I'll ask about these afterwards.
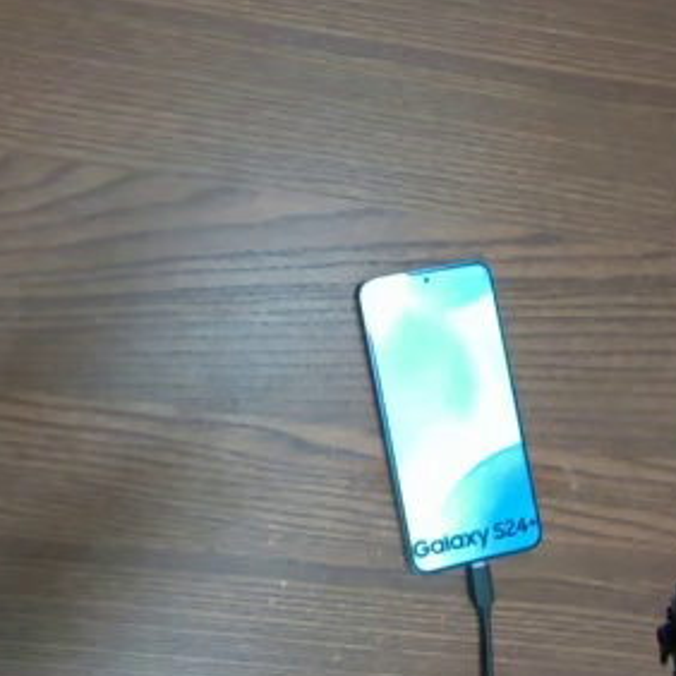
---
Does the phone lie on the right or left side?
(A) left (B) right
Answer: (B)
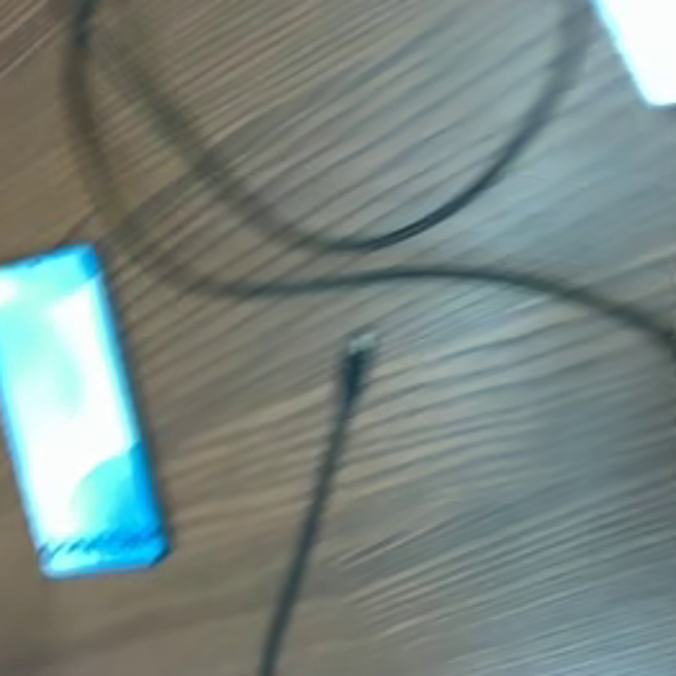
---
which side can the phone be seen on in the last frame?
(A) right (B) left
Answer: (B)
